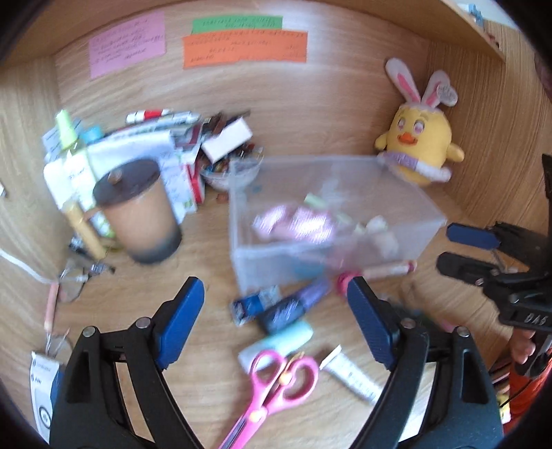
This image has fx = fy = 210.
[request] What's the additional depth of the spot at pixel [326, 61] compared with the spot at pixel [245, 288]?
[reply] 8.9 centimetres
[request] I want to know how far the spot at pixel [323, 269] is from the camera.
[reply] 21.8 centimetres
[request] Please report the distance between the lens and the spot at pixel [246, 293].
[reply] 21.6 centimetres
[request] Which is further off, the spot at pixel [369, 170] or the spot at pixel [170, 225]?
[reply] The spot at pixel [369, 170]
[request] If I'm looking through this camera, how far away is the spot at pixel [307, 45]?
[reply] 27.1 centimetres
